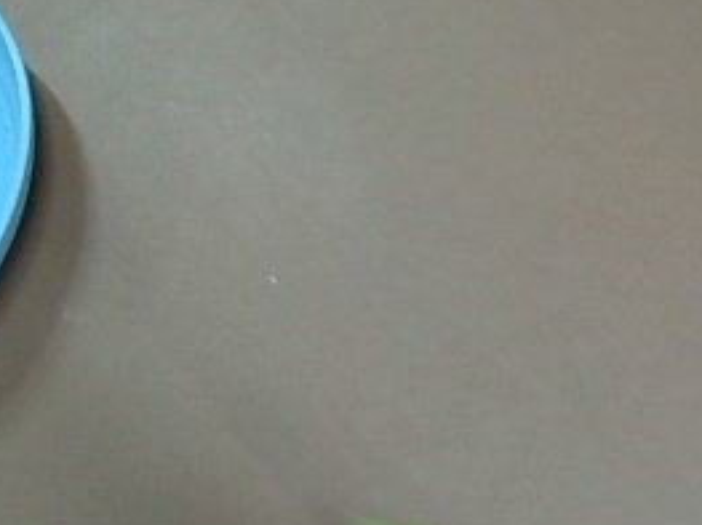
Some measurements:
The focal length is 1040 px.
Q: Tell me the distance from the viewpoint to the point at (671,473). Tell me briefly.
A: Measured from the camera, the point at (671,473) is 30.4 cm away.
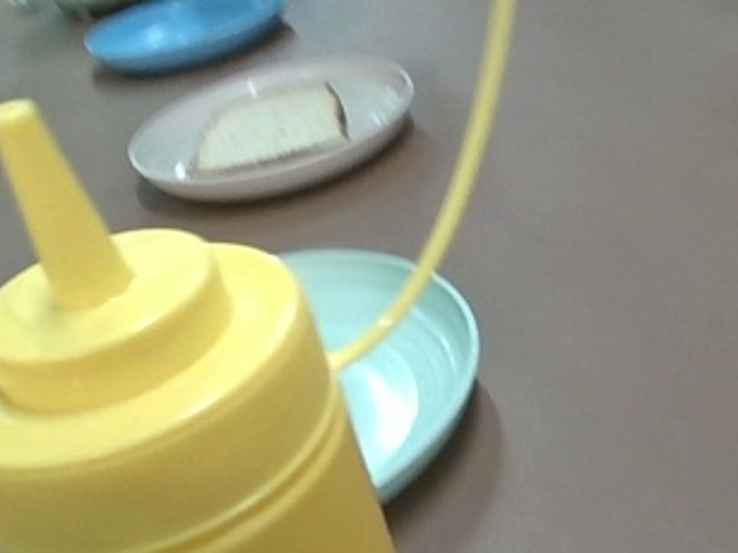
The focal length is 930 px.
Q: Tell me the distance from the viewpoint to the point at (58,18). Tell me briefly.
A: Measured from the camera, the point at (58,18) is 121.8 cm away.
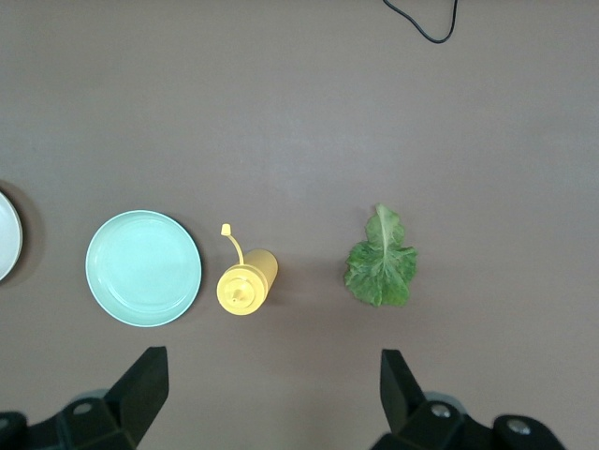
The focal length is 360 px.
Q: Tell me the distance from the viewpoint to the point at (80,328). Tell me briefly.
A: Measured from the camera, the point at (80,328) is 64.4 cm away.
